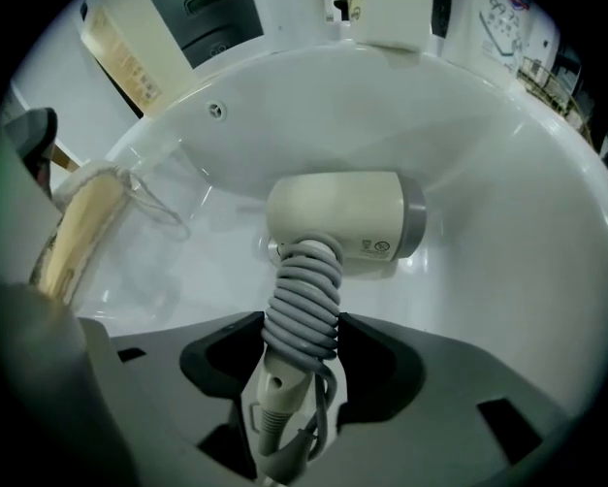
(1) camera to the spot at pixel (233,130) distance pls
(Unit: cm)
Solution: Around 13.1 centimetres.
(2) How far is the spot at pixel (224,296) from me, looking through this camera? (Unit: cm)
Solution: Around 16.8 centimetres.
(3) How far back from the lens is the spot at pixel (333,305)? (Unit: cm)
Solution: Around 8.3 centimetres.
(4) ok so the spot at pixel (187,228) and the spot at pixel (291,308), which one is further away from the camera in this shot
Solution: The spot at pixel (187,228).
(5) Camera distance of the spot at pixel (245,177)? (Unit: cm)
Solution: Around 17.6 centimetres.
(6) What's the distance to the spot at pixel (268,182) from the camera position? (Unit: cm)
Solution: Around 17.3 centimetres.
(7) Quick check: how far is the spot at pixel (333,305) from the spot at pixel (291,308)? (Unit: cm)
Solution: Around 2.5 centimetres.
